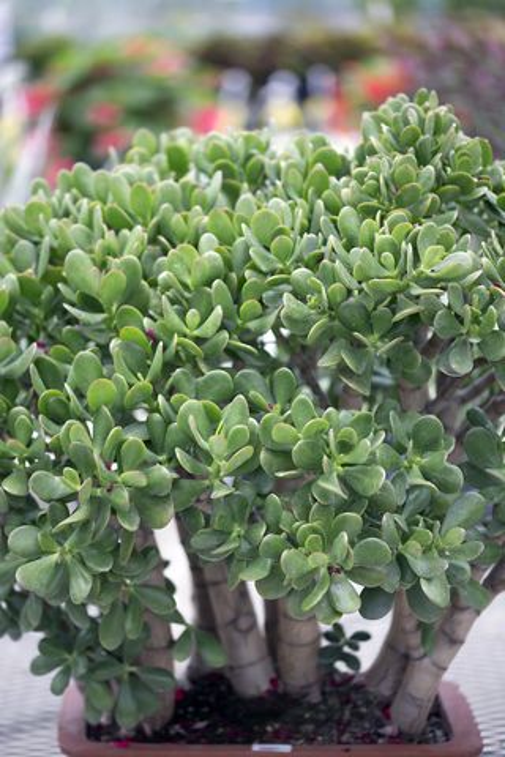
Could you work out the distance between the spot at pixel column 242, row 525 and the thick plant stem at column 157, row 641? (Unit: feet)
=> 1.0
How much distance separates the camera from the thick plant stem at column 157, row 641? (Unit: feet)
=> 6.4
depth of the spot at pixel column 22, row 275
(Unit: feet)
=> 6.0
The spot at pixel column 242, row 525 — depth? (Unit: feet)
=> 5.6
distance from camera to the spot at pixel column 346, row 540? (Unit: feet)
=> 5.4
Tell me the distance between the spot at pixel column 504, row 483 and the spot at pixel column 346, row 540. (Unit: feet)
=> 0.6
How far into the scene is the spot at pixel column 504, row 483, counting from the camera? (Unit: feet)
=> 5.7
